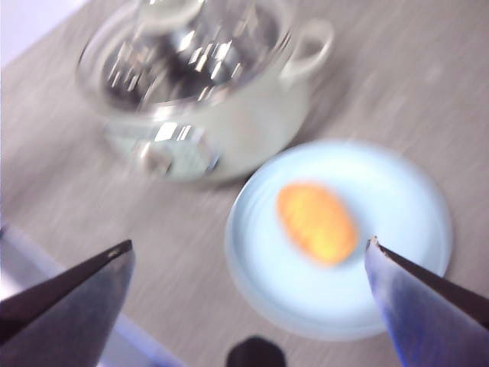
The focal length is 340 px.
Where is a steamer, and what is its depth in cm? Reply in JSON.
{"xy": [244, 130], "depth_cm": 33.8}
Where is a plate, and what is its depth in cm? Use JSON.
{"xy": [397, 191], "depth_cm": 35.0}
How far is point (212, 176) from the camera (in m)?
0.376
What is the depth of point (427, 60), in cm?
44.9
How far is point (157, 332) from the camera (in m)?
0.335
